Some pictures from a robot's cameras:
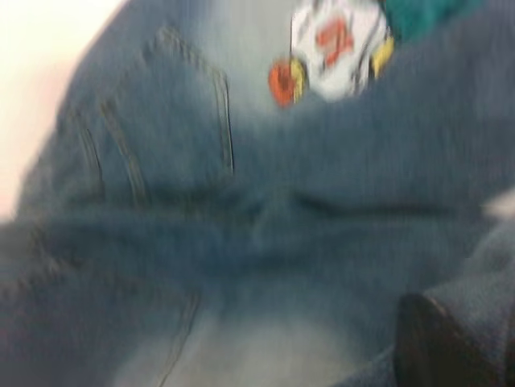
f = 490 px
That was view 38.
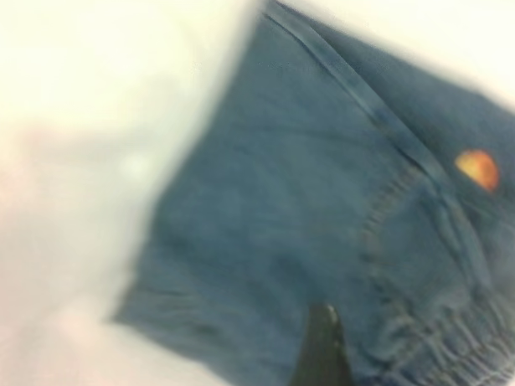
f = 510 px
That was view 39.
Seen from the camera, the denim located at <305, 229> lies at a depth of 369 millimeters.
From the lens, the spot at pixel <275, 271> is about 372 millimeters away.
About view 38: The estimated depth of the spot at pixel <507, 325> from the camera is 107 millimeters.
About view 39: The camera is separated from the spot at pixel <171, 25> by 382 millimeters.
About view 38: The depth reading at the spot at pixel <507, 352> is 105 millimeters.
